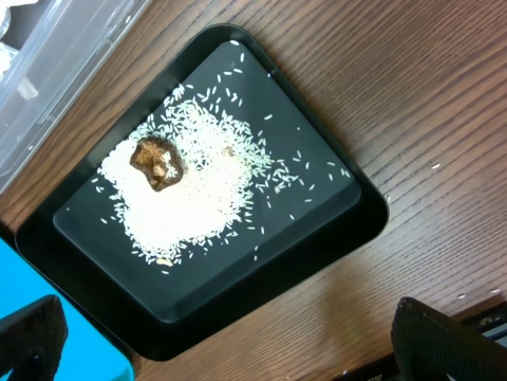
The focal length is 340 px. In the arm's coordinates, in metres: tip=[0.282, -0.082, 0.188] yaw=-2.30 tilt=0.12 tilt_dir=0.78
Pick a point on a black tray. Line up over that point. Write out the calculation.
Black tray: at (161, 310)
Spot straight below the gripper: (257, 134)
Offset right in the image: about -0.095 m
Offset up in the image: about -0.194 m
Image right, in the arm's axes = (cos(yaw), sin(yaw)) = (cos(-2.30), sin(-2.30)) = (-0.666, -0.746)
Image up, in the arm's axes = (-sin(yaw), cos(yaw)) = (0.746, -0.666)
Move = offset right * image right + offset up * image up = -0.095 * (-0.666, -0.746) + (-0.194) * (0.746, -0.666) = (-0.081, 0.200) m
Goal = tip + move = (0.282, -0.082) + (-0.081, 0.200) = (0.201, 0.118) m
Length of the move = sqrt((-0.081)^2 + 0.200^2) = 0.216 m
Lined up already (within 0.02 m)? 0.216 >= 0.02, so no
